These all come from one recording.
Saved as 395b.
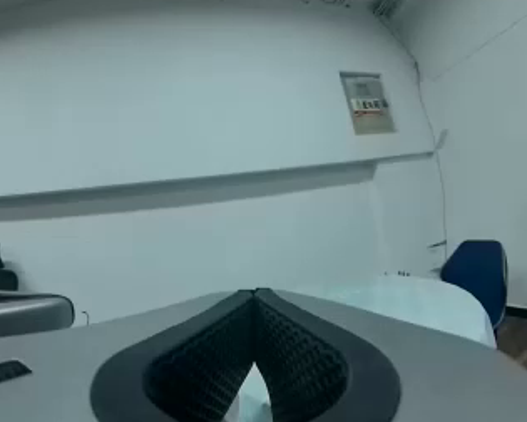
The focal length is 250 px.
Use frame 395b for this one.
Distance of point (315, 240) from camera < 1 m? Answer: No.
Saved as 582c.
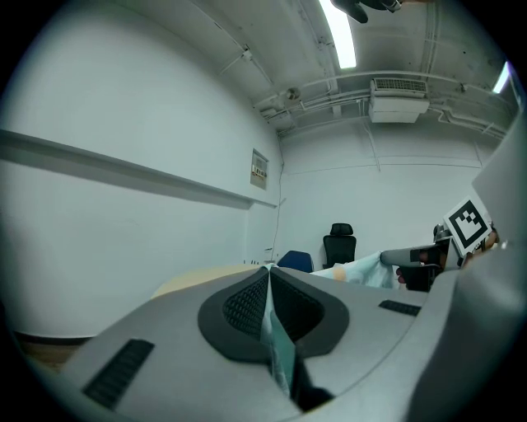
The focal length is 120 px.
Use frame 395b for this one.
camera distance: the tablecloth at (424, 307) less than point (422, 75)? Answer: Yes.
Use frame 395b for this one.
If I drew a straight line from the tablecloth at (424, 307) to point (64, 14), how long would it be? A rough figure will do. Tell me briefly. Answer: Best guess: 2.7 m.
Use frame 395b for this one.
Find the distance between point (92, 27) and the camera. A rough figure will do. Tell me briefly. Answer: Its depth is about 1.3 m.
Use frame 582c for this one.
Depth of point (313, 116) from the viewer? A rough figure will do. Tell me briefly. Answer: Approximately 2.0 m.
